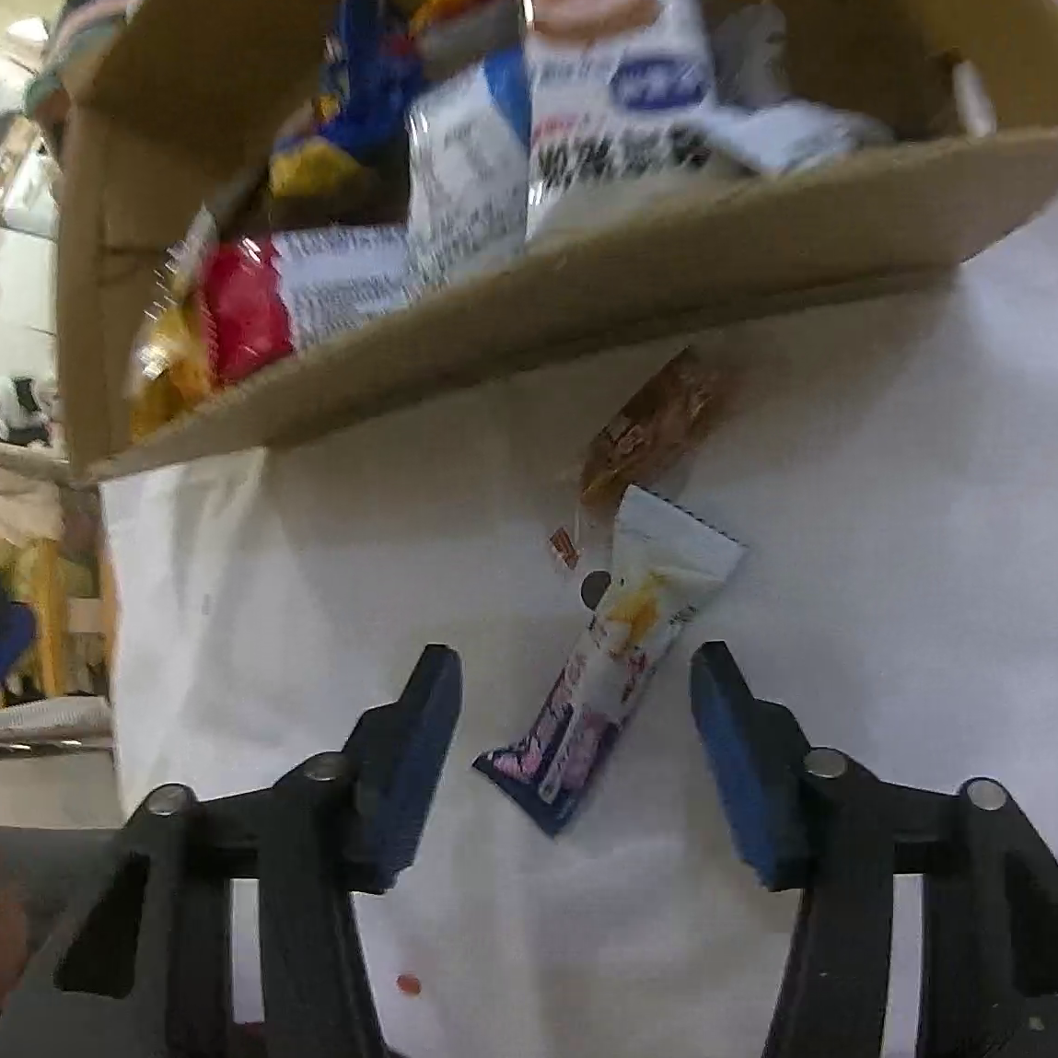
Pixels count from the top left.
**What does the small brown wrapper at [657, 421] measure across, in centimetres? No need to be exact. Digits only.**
2

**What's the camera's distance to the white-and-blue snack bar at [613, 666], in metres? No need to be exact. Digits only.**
0.13

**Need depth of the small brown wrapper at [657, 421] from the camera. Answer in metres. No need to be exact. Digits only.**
0.13

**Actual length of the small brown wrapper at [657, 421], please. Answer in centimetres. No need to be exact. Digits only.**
5

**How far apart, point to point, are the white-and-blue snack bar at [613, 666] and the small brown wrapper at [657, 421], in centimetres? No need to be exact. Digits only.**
6

